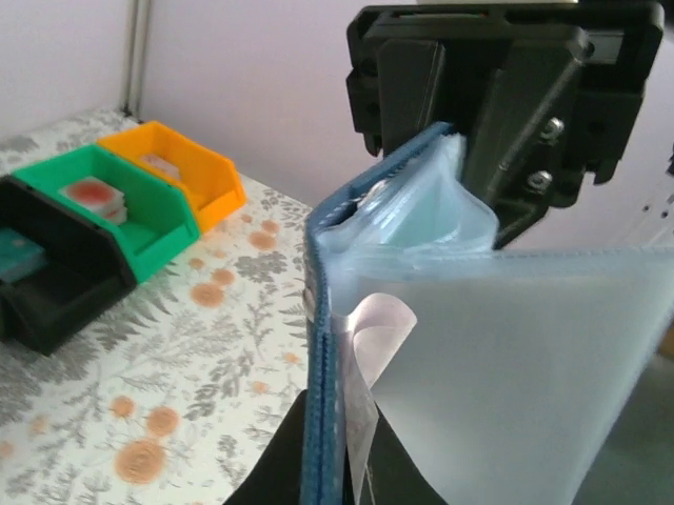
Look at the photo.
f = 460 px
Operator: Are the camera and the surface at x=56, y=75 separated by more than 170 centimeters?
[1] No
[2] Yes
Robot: [1]
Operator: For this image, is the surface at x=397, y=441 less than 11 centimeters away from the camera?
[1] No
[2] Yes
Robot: [2]
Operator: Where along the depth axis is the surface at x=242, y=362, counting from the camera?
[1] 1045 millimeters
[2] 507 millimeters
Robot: [2]
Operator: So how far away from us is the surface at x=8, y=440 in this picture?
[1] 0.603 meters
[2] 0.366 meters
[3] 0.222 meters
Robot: [2]
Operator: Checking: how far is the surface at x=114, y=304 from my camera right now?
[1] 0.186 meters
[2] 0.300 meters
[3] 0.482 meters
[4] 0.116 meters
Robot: [3]
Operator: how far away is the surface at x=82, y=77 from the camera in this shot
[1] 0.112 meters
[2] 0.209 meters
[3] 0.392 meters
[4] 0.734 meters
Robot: [4]
